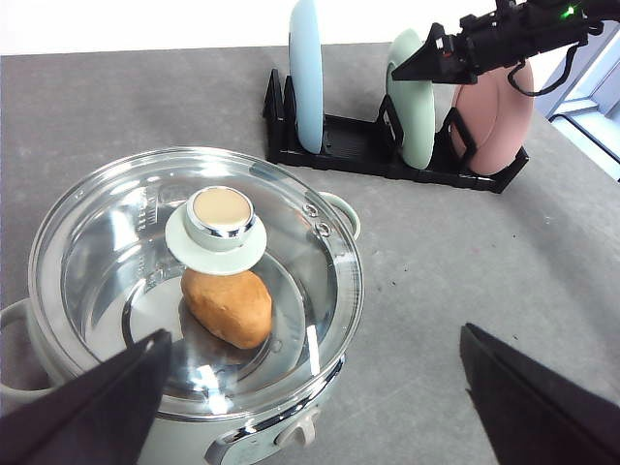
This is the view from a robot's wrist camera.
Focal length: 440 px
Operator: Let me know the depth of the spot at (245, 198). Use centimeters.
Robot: Approximately 31.2 cm
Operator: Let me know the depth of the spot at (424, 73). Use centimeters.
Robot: Approximately 55.8 cm
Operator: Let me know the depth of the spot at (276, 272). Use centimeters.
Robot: Approximately 46.3 cm
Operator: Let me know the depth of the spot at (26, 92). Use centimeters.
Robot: Approximately 59.3 cm
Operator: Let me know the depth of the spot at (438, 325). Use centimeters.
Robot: Approximately 54.1 cm
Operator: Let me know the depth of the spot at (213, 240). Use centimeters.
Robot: Approximately 29.2 cm
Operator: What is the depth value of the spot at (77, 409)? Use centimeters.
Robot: Approximately 8.3 cm
